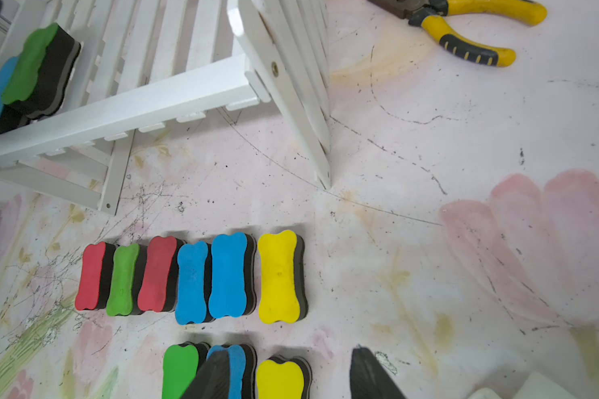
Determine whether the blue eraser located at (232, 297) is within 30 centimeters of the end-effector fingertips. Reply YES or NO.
YES
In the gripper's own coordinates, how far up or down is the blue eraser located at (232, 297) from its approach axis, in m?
0.08 down
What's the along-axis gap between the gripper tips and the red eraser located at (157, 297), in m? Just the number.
0.14
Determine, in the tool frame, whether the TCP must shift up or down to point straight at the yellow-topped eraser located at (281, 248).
down
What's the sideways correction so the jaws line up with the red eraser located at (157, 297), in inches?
5 left
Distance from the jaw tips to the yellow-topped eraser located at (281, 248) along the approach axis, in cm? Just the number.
13
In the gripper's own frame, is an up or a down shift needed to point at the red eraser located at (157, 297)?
down
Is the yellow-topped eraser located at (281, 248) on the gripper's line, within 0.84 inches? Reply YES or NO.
NO
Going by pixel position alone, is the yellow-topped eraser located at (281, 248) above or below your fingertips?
above
